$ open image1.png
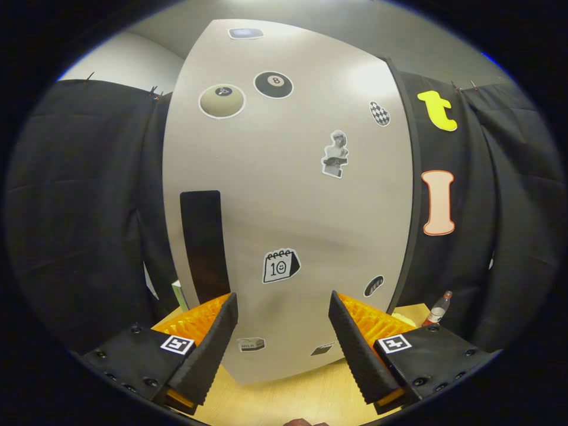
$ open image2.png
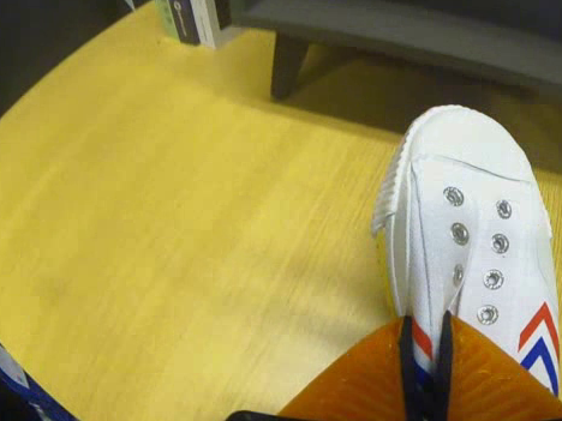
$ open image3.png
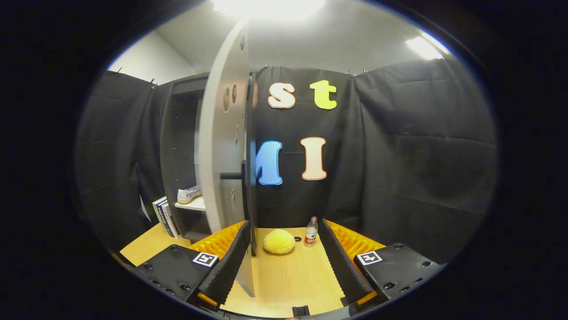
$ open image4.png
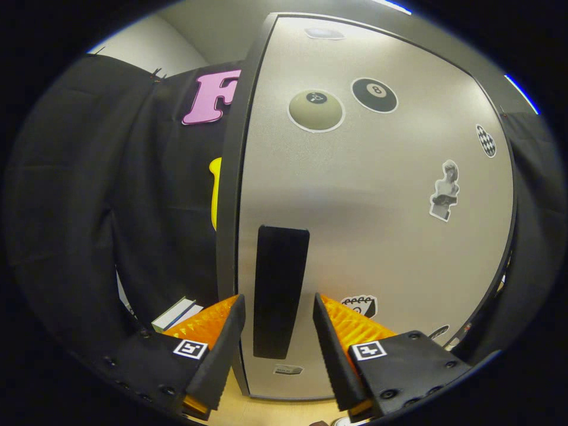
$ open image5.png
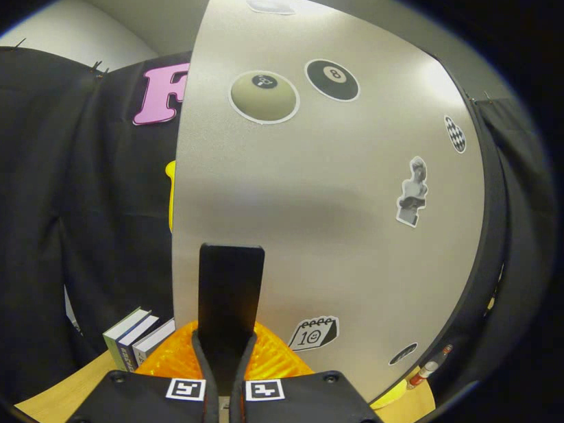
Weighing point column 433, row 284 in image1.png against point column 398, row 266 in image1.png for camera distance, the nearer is point column 398, row 266 in image1.png.
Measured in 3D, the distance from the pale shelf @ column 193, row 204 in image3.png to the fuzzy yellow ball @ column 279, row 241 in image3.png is 0.465 m.
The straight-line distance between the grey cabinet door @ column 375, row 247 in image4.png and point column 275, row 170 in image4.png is 0.104 m.
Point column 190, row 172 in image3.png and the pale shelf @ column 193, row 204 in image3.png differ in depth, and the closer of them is the pale shelf @ column 193, row 204 in image3.png.
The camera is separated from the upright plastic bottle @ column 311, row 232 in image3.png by 0.686 m.
